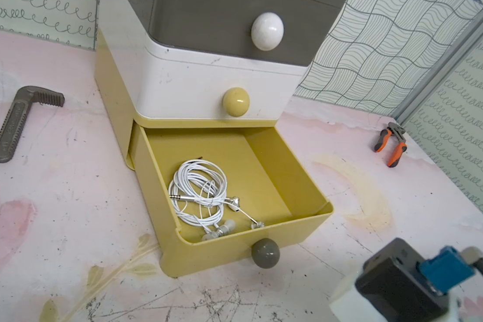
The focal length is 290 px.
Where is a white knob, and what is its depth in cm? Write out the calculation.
Location: (267, 30)
Opposite edges: (251, 31), (283, 31)
Apparent size = 283 - 251 = 32 px
Physical size ~ 2.8 cm
Distance from the camera = focal length * physical size / apparent size = 290 * 2.8 / 32 = 25.4 cm
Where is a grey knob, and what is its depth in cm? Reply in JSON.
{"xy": [263, 250], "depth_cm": 29.2}
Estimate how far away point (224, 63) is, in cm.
28.6
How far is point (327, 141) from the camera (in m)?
0.57
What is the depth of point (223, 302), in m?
0.28
